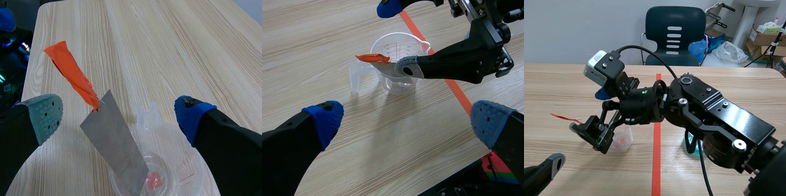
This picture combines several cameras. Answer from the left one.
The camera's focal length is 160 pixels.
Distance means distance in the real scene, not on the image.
A straight line from the point at (139, 135) to the point at (57, 71) would be 22.3 centimeters long.
As the crow flies, the point at (89, 96) to the point at (136, 24) is 36.9 centimeters.
Relative to the camera, the point at (136, 24) sits at a depth of 42.9 centimeters.
Comparing how far the point at (89, 96) and the point at (57, 71) are from the camera, the nearer is the point at (89, 96).
Between the point at (136, 72) and the point at (139, 135), the lens is nearest to the point at (139, 135).
Of the point at (161, 66) and the point at (59, 59), nearest the camera position is the point at (59, 59).
